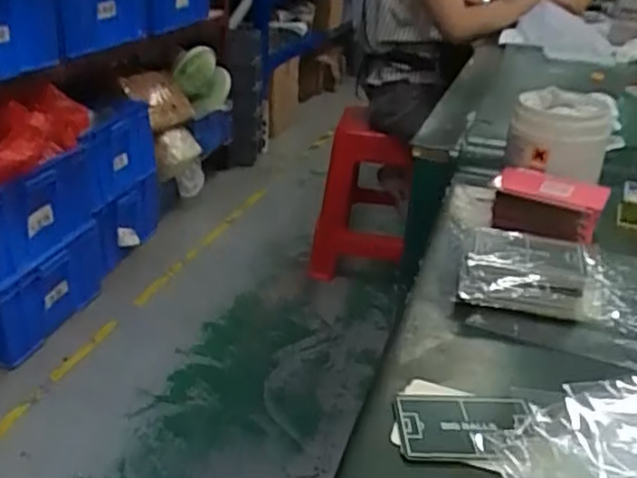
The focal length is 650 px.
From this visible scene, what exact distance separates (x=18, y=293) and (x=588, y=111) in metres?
1.31

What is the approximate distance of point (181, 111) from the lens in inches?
91.52

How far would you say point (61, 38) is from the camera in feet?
4.96

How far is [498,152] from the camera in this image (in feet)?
2.55

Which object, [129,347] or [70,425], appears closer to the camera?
[70,425]

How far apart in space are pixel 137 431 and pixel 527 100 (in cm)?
110.8

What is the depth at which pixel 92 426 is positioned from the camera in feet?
4.66

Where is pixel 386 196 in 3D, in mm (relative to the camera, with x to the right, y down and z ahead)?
(232, -143, 2217)

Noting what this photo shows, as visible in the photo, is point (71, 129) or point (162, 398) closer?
point (162, 398)

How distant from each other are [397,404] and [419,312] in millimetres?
112

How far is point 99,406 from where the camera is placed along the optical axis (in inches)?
58.83

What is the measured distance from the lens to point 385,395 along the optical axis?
1.357ft

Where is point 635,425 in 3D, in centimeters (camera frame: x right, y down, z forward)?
(18.1, 10.6, 37.8)

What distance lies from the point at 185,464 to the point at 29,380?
48.6 cm

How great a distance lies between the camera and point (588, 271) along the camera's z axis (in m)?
0.49

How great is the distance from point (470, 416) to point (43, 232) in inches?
55.86

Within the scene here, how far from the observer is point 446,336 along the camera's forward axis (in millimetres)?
477

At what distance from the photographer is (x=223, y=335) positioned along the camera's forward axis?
5.545 ft

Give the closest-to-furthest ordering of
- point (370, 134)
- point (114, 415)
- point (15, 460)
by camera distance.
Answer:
point (15, 460) < point (114, 415) < point (370, 134)

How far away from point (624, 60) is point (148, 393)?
4.024 feet

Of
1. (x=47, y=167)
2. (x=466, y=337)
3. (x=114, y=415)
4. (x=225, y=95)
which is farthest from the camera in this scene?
(x=225, y=95)

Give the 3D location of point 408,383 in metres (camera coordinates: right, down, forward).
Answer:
(0.058, 0.093, 0.421)

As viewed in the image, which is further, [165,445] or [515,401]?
[165,445]
